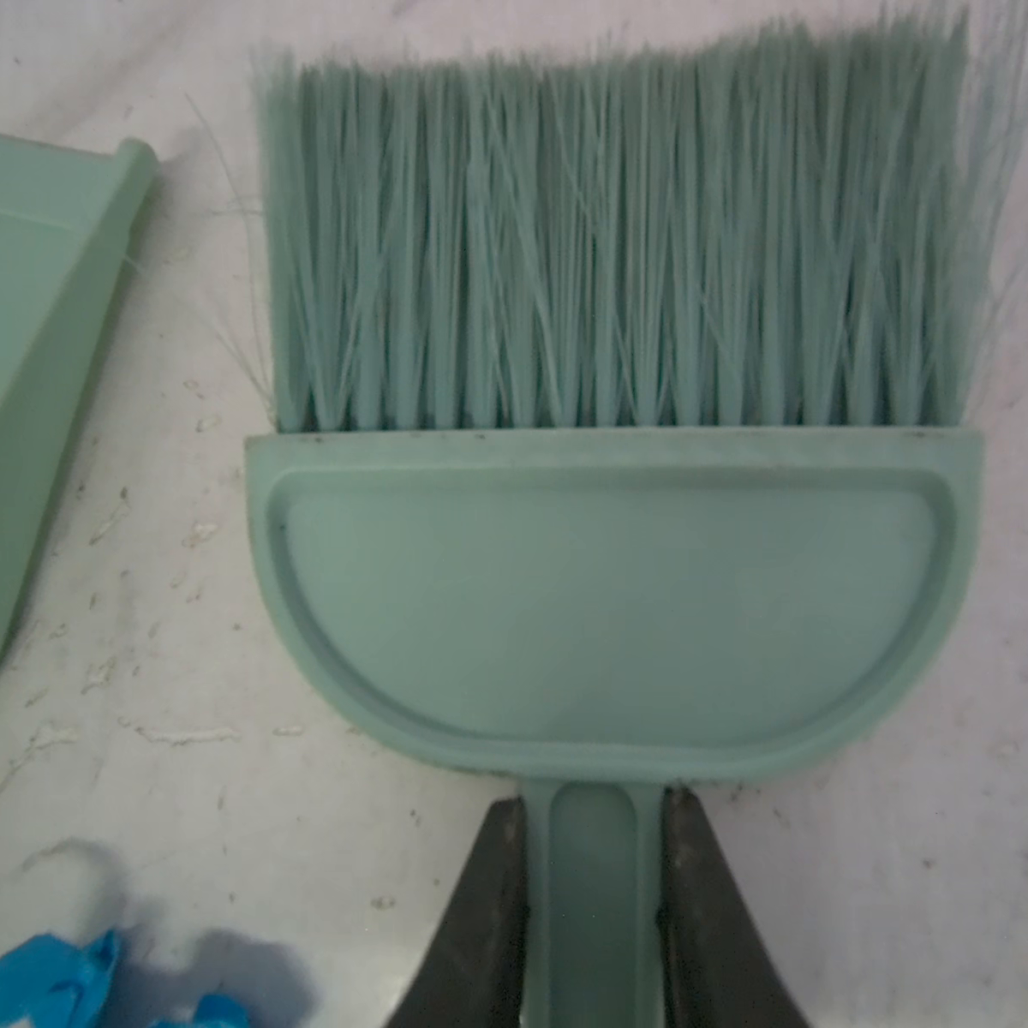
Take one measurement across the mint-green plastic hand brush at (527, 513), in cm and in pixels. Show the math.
Physical size ~ 11.9 cm
Edge pixels: (249, 505), (976, 527)
Apparent size = sqrt((976 - 249)**2 + (527 - 505)**2) = 727 px
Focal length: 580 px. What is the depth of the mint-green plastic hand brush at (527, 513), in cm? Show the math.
Distance from the camera = focal length * physical size / apparent size = 580 * 11.9 / 727 = 9.5 cm
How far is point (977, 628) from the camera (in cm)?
9.6
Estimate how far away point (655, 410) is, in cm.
9.6
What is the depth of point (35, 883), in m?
0.108
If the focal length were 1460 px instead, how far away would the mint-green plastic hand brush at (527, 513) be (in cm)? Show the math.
Distance from the camera = focal length * physical size / apparent size = 1460 * 11.9 / 727 = 23.9 cm
